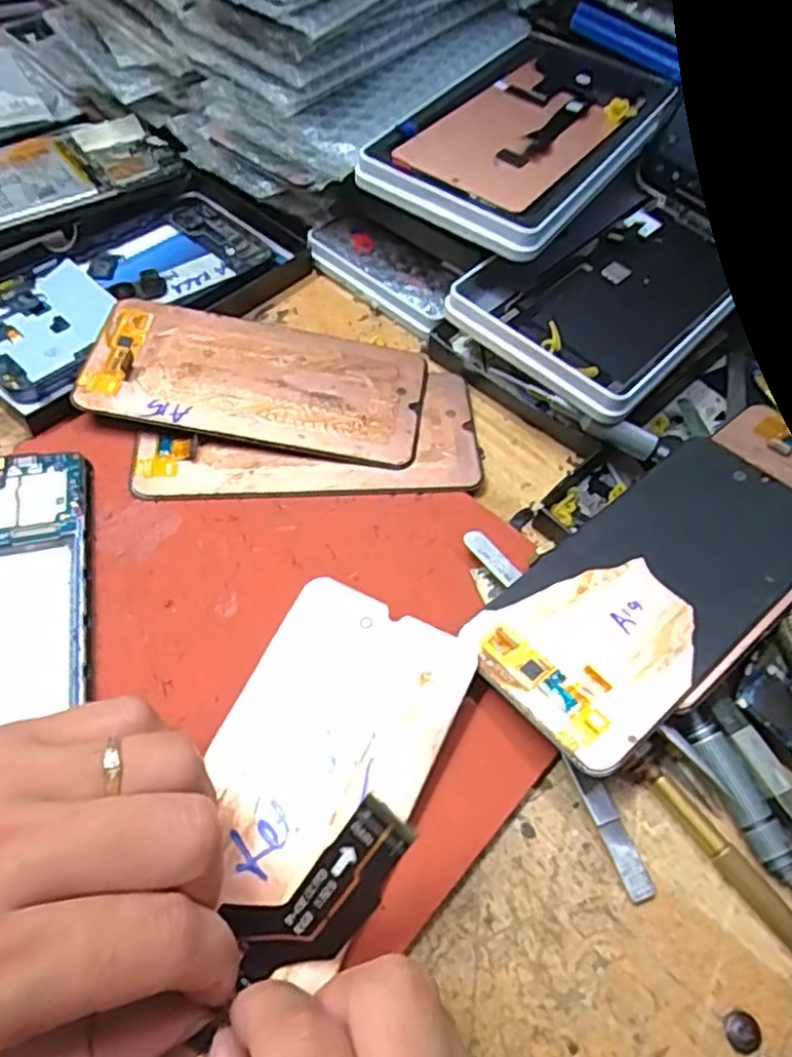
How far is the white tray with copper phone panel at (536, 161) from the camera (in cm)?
36.3
